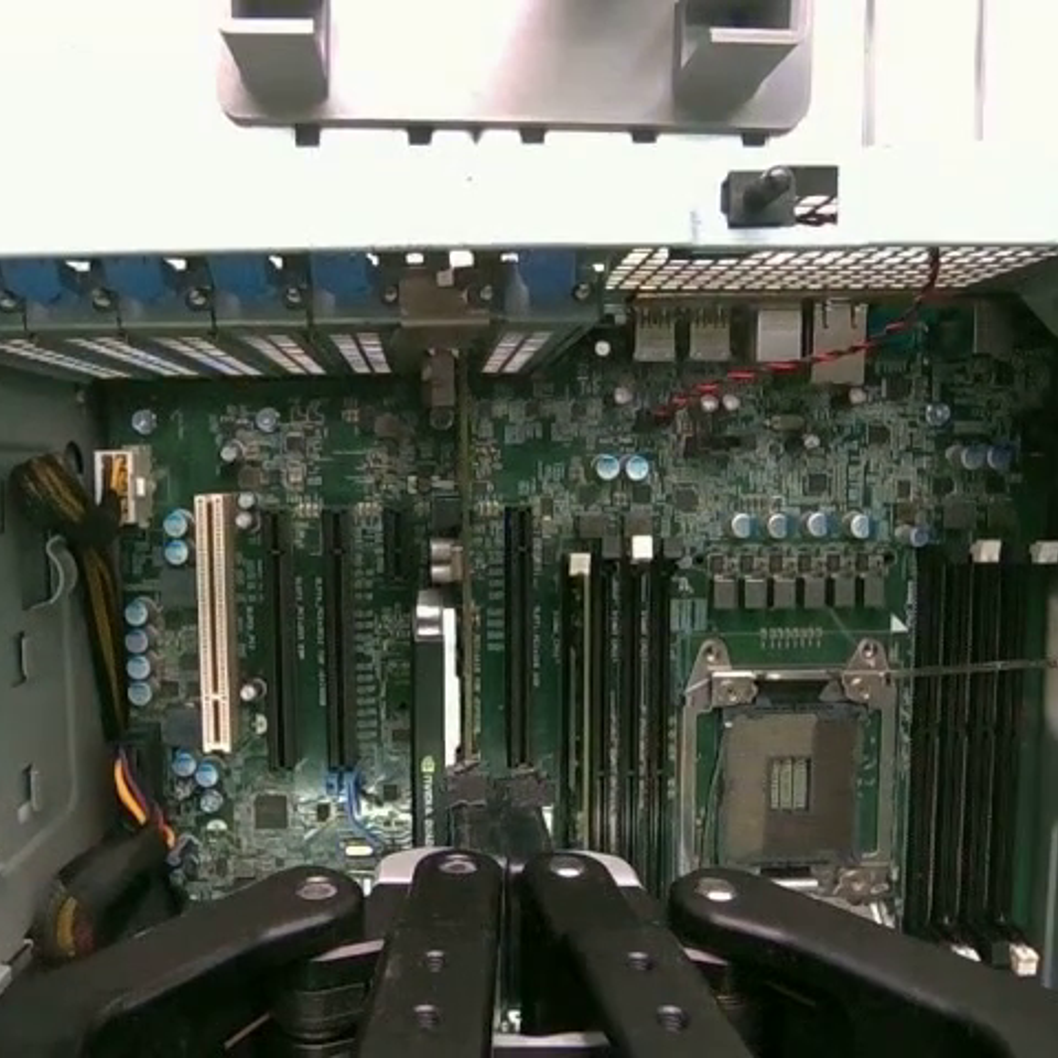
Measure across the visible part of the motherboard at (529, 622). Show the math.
Actual span ≈ 31.2 cm
Endpoints: (125, 626), (1027, 618)
Span in pixels = √((1027 − 125)² + (626 − 618)²) = 902 px
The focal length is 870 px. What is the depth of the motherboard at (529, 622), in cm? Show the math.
Distance = focal length × actual span ÷ span in pixels = 870 × 31.2 ÷ 902 = 30.1 cm
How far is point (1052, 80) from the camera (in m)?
0.31
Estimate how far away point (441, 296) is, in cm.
18.3
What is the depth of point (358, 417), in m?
0.29
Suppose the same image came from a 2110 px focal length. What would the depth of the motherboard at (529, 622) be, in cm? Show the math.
Distance = focal length × actual span ÷ span in pixels = 2110 × 31.2 ÷ 902 = 73.0 cm
